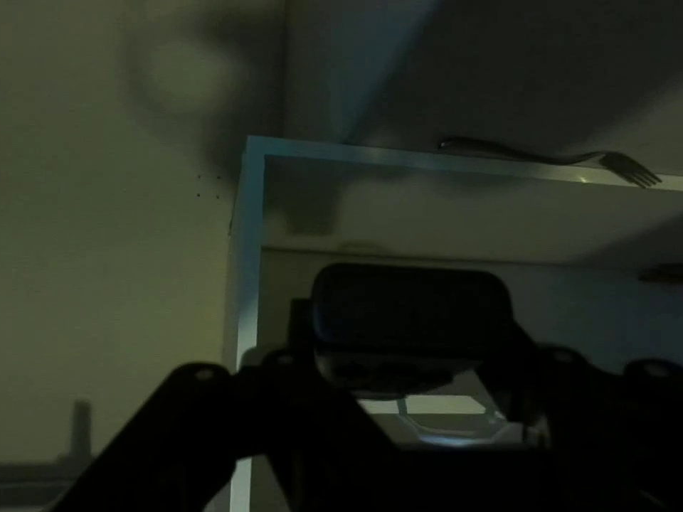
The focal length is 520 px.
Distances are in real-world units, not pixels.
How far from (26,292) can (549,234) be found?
26.44 inches

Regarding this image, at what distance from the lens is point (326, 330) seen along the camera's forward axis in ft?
0.424

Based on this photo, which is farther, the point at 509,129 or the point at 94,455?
the point at 94,455

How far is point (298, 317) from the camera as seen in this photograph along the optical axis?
0.484ft

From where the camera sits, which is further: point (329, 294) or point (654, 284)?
point (654, 284)

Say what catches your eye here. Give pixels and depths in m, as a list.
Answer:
- remote [410, 306]: 0.134 m
- fork [624, 167]: 0.426 m

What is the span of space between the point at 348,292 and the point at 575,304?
32.84 inches

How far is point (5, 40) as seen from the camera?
64.5 cm

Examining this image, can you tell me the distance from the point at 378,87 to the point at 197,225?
0.494 metres

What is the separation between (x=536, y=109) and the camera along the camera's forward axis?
0.330 m

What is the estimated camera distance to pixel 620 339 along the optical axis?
88.8cm

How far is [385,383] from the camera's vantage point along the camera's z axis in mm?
165

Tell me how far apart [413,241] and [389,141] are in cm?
32.6

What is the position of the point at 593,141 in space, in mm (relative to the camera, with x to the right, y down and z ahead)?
(176, -81, 385)

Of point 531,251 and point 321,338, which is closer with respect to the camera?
point 321,338

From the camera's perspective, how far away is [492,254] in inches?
30.90

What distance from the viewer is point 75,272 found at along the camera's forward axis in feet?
2.261

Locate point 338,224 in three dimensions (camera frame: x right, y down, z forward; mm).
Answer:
(-4, -36, 600)
